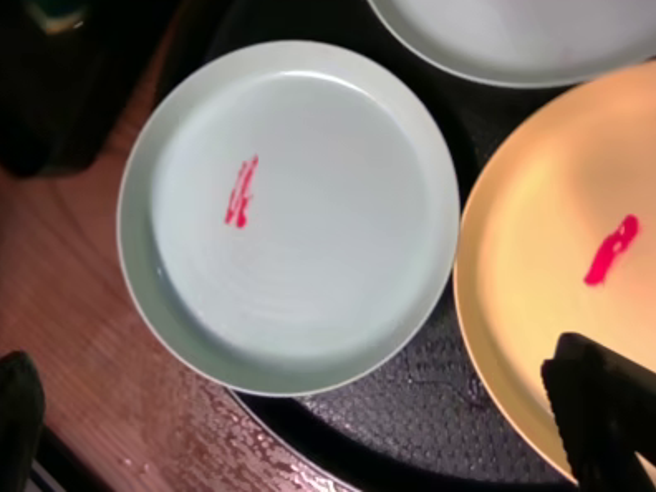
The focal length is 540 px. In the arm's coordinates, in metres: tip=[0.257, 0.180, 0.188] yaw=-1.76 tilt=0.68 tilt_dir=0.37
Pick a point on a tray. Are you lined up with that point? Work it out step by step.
Tray: pixel (411, 431)
Where the gripper would land if lowered vertically: (426, 311)
Offset right in the image ~ -0.012 m
Offset up in the image ~ -0.062 m
Image right, in the arm's axes = (cos(yaw), sin(yaw)) = (cos(-1.76), sin(-1.76)) = (-0.188, -0.982)
Image up, in the arm's axes = (-sin(yaw), cos(yaw)) = (0.982, -0.188)
Move = offset right * image right + offset up * image up = -0.012 * (-0.188, -0.982) + (-0.062) * (0.982, -0.188) = (-0.059, 0.023) m
Target = tip + move = (0.257, 0.180) + (-0.059, 0.023) = (0.198, 0.203) m
Length of the move = sqrt((-0.059)**2 + 0.023**2) = 0.063 m
Lined up (within 0.02 m)? 0.063 >= 0.02, so no
